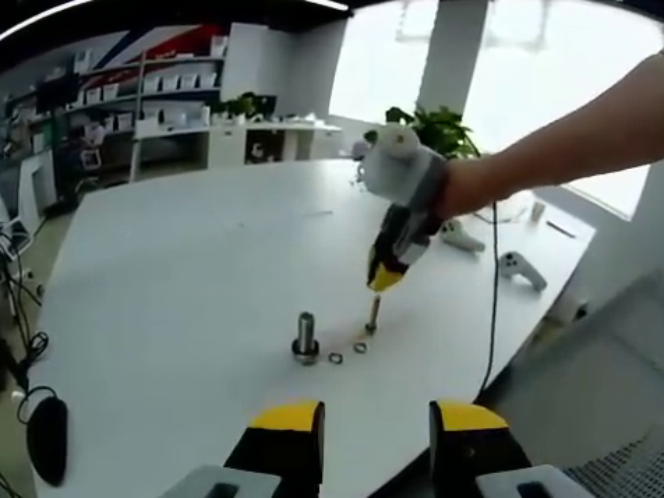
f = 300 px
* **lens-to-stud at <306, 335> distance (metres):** 0.33
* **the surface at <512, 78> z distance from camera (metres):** 2.27
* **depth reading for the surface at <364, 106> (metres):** 4.00
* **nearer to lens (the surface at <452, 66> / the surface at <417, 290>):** surface at <417, 290>
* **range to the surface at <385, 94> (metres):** 3.67
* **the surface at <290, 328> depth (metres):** 0.40
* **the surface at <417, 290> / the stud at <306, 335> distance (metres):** 0.26
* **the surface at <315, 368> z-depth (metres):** 0.34
